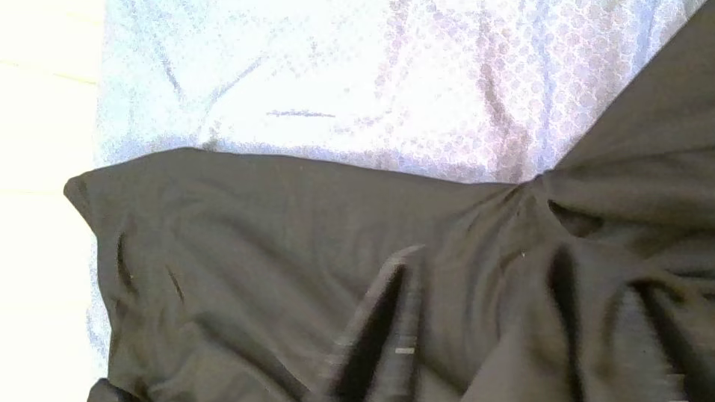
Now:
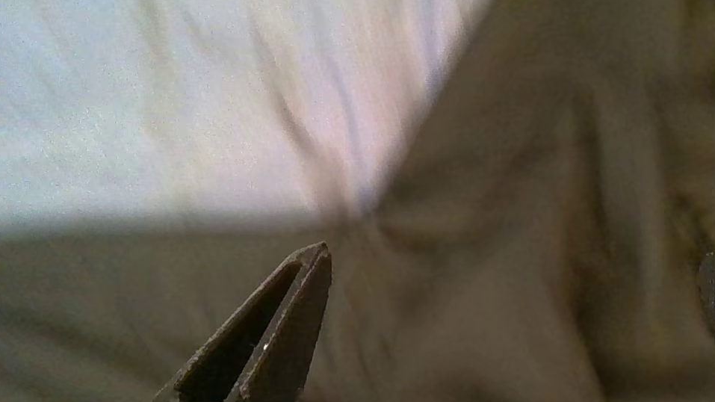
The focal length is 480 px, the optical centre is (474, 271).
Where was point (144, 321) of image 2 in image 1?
[325, 251]
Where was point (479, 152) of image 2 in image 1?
[672, 147]
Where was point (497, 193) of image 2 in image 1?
[682, 191]
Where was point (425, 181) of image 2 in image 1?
[607, 168]
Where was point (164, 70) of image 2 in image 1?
[400, 44]
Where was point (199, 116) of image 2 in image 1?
[416, 85]
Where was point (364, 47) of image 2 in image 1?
[579, 38]
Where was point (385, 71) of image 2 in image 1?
[592, 62]
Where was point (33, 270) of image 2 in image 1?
[260, 192]
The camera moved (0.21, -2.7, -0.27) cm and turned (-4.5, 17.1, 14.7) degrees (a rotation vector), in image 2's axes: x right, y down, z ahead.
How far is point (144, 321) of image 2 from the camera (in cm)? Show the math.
Same point in image 1: (325, 251)
Lens distortion: small
Without the rotation = (325, 251) rotated by (4.5, -17.1, -14.7) degrees = (141, 272)
Parallax in y = 272 - 321 = -49 px
Pixels from centre = 272 - 271 = 1 px
Depth = (focal length * move down - pixels from centre * move ahead) / parallax = (480 * (-2.7) - 1 * (-0.27)) / (-49) = (-1296 - (-0.27)) / (-49) = -1295.73 / (-49) = 26.4 cm
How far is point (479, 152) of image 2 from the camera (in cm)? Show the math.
Same point in image 1: (672, 147)
Lens distortion: small
Without the rotation = (672, 147) rotated by (4.5, -17.1, -14.7) degrees = (483, 88)
Parallax in y = 88 - 152 = -64 px
Pixels from centre = 88 - 271 = -183 px
Depth = (focal length * move down - pixels from centre * move ahead) / parallax = (480 * (-2.7) - (-183) * (-0.27)) / (-64) = (-1296 - 49.41) / (-64) = -1345.41 / (-64) = 21.0 cm
